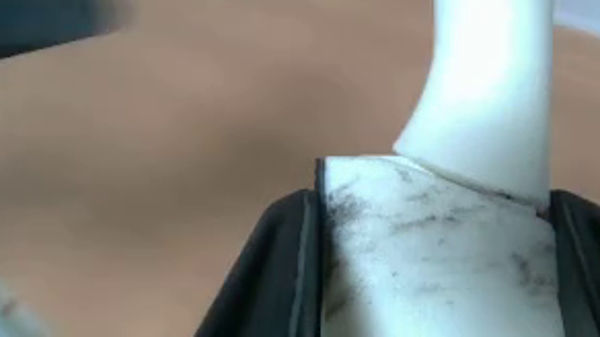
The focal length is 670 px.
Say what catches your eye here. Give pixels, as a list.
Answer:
- utensil (440,305)

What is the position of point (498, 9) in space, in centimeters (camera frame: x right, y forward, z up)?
(3.9, 13.1, 3.1)

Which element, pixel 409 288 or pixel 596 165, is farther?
pixel 596 165

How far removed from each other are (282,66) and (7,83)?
369 mm

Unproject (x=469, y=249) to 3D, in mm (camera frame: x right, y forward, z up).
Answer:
(32, 122, -15)

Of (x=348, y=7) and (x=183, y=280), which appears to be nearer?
(x=183, y=280)

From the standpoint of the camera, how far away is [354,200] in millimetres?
130

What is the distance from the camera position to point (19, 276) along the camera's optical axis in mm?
648

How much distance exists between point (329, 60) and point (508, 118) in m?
0.714

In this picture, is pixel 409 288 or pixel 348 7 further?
pixel 348 7

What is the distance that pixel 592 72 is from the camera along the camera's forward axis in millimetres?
695

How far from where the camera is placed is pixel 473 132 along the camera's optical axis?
12.8cm

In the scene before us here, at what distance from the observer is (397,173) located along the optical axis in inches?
5.10

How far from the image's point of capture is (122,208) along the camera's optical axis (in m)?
0.694

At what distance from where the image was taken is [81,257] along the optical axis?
0.650 meters

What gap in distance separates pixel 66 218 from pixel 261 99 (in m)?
0.249

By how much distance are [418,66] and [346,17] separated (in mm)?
167

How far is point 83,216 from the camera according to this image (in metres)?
0.694
